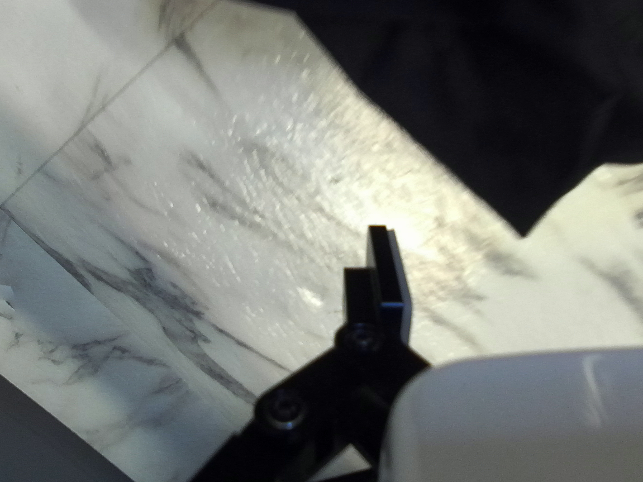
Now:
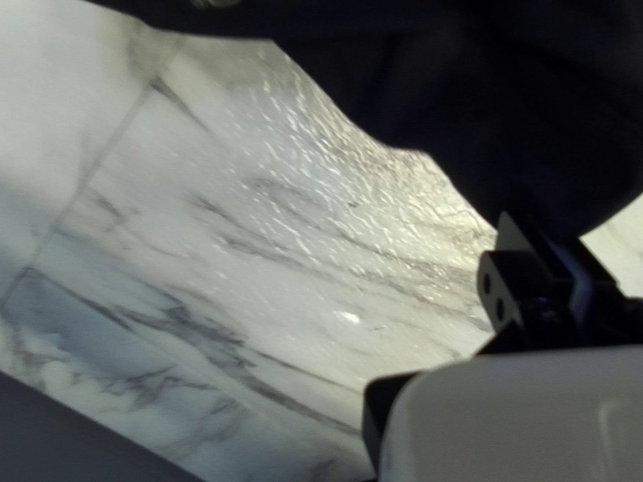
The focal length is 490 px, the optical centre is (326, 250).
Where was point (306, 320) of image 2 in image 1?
[270, 296]
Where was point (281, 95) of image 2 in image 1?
[289, 68]
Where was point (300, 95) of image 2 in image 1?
[306, 70]
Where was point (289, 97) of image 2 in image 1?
[296, 71]
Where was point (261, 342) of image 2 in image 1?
[220, 315]
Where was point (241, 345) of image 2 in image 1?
[200, 316]
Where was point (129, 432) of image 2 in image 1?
[58, 410]
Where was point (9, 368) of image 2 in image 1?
out of view
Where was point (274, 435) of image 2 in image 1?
[213, 425]
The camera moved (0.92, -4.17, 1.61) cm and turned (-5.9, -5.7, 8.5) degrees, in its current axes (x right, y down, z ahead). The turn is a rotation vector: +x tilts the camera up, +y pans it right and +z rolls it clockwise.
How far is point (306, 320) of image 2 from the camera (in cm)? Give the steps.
In image 1: (270, 296)
Lens distortion: small
With the camera's turn undone = (270, 296) rotated by (5.9, 5.7, -8.5) degrees = (323, 250)
Disparity in y = 250 - 320 = -70 px
Pixels from centre = 250 - 250 = 0 px
Depth = (focal length · move down - pixels from centre · move ahead) / disparity = (490 · (-4.17) - 0 · 1.61) / (-70) = (-2043.3 - 0) / (-70) = -2043.3 / (-70) = 29.2 cm
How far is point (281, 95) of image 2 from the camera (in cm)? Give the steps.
In image 1: (289, 68)
Lens distortion: small
With the camera's turn undone = (289, 68) rotated by (5.9, 5.7, -8.5) degrees = (306, 14)
Disparity in y = 14 - 95 = -81 px
Pixels from centre = 14 - 250 = -236 px
Depth = (focal length · move down - pixels from centre · move ahead) / disparity = (490 · (-4.17) - (-236) · 1.61) / (-81) = (-2043.3 - (-379.96)) / (-81) = -1663.34 / (-81) = 20.5 cm
